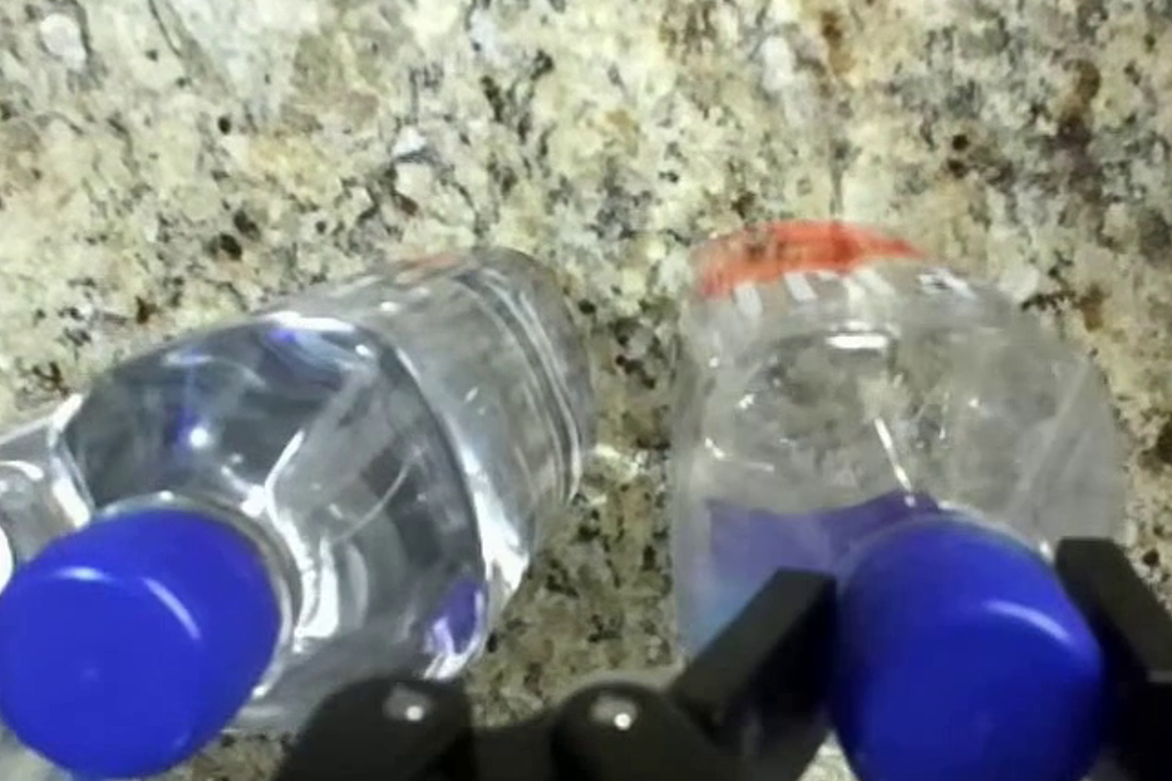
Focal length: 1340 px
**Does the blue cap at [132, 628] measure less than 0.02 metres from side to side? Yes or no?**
no

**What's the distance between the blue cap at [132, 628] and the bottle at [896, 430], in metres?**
In the real scene, the blue cap at [132, 628] and the bottle at [896, 430] are separated by 0.10 metres, point to point.

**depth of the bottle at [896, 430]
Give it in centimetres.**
The z-distance from the camera to the bottle at [896, 430] is 19 centimetres.

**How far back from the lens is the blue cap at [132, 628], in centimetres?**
The range from the camera to the blue cap at [132, 628] is 15 centimetres.

